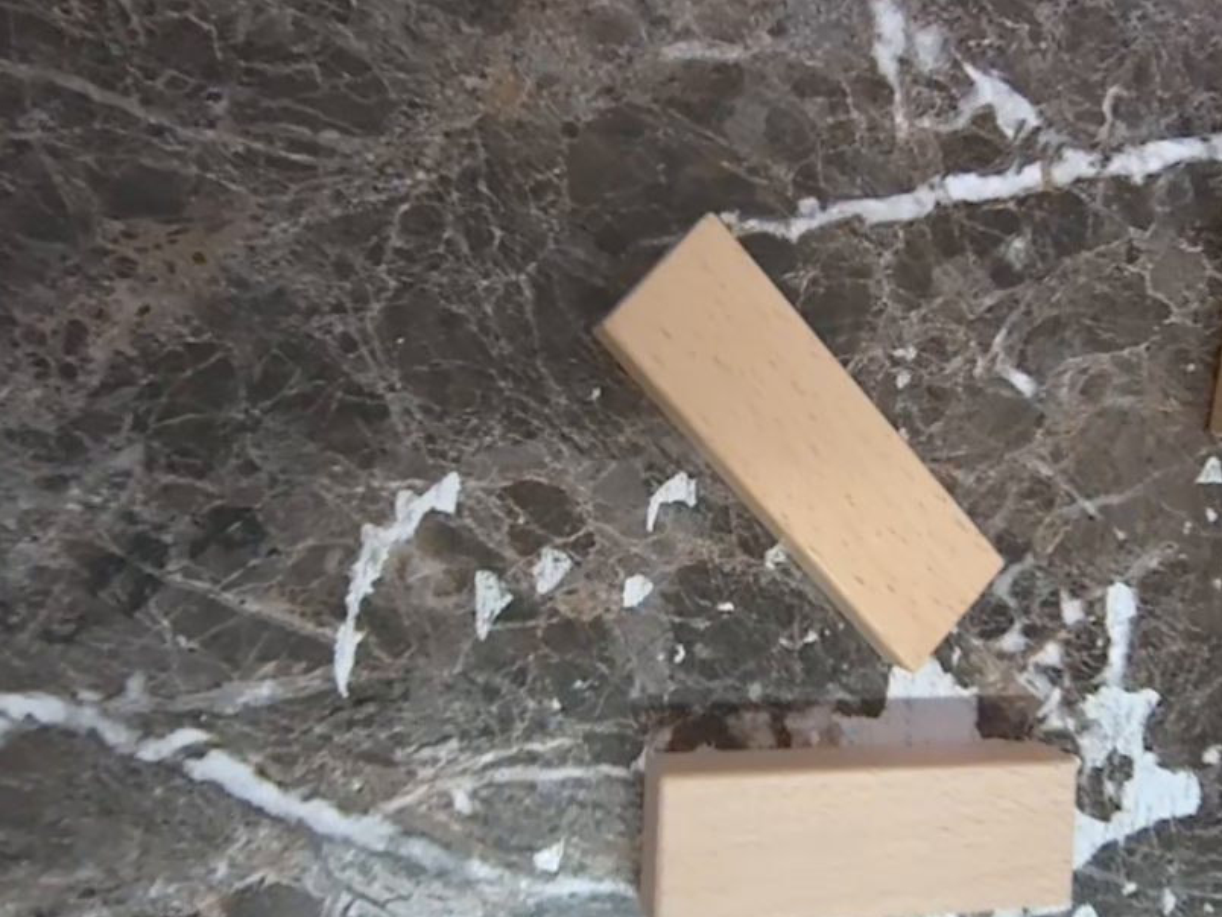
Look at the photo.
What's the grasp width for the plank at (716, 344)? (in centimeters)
3.1 cm
